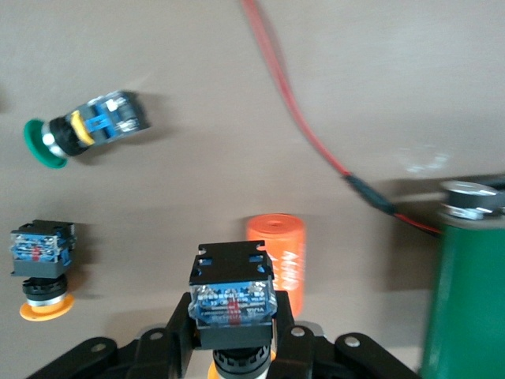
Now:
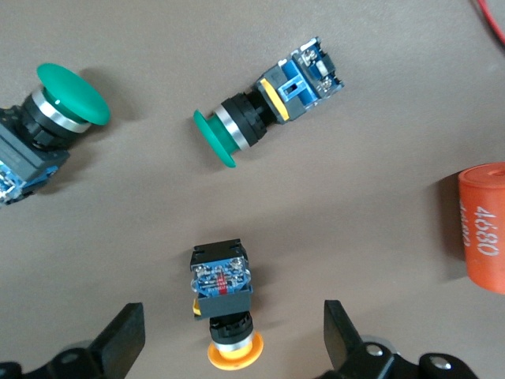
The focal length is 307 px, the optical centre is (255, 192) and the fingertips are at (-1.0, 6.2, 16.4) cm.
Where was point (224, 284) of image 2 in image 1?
[37, 254]
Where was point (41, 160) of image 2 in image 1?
out of view
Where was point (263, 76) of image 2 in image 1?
[77, 109]
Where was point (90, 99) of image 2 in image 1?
out of view
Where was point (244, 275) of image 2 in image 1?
[54, 250]
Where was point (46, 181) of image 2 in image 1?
out of view
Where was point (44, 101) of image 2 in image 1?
out of view
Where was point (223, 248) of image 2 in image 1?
[48, 226]
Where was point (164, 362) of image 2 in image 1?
out of view
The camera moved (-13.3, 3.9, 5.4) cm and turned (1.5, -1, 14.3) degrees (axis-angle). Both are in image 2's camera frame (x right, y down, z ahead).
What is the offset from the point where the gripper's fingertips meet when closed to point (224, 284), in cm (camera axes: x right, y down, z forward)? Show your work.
In image 1: (37, 254)
Lens distortion: small
With the camera's turn undone = (37, 254) rotated by (-1.5, 1, -14.3) degrees = (66, 313)
Parallax in x = 66 - 224 = -158 px
Pixels from centre = 66 - 255 = -189 px
Depth = (focal length * move right - pixels from centre * move ahead) / parallax = (307 * (-13.3) - (-189) * 5.4) / (-158) = (-4083.1 - (-1020.6)) / (-158) = -3062.5 / (-158) = 19.4 cm
Right of the camera = (x - centre x) * depth / focal length = (224 - 255) * 19.4 / 307 = -2.0 cm
Down from the camera = (y - centre y) * depth / focal length = (284 - 192) * 19.4 / 307 = 5.8 cm
From the fingertips = (right, down, depth) - fingertips = (-2.0, 5.8, 19.4) - (-1.0, 6.2, 16.4) = (-1.0, -0.4, 3.0) cm
Between the fingers? no
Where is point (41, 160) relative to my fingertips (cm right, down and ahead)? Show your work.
In image 1: out of view, so can't triangulate
Depth by eye: about 15.9 cm
Right of the camera = (x - centre x) * depth / focal length = (41 - 255) * 15.9 / 307 = -11.1 cm
Down from the camera = (y - centre y) * depth / focal length = (160 - 192) * 15.9 / 307 = -1.7 cm
From the fingertips = (right, down, depth) - fingertips = (-11.1, -1.7, 15.9) - (-1.0, 6.2, 16.4) = (-10.1, -7.9, -0.5) cm
Between the fingers? no
